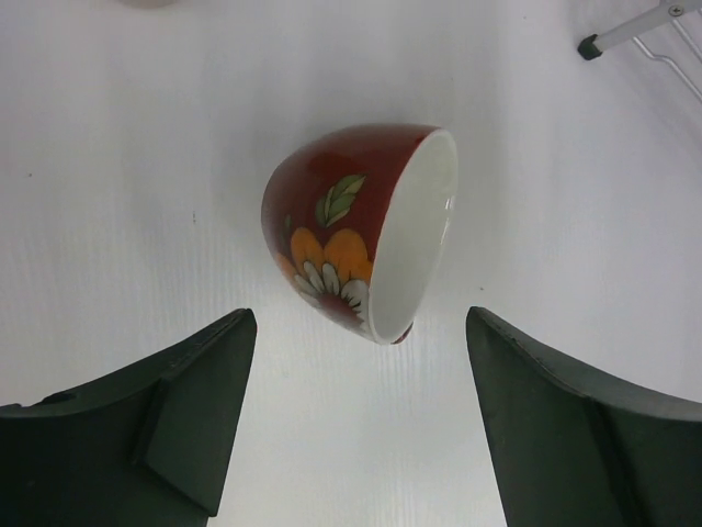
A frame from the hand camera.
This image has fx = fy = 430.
camera-nearest of the point at <128, 231> and the point at <520, 88> ... The point at <128, 231>
the point at <552, 434> depth from viewpoint ... 8.1 centimeters
the point at <606, 143> camera depth ... 32.9 centimeters
viewer distance to the point at <197, 392> ... 10.0 centimeters
the point at <547, 254> distance to camera ... 33.0 centimeters
depth to the point at <348, 53> ... 26.6 centimeters
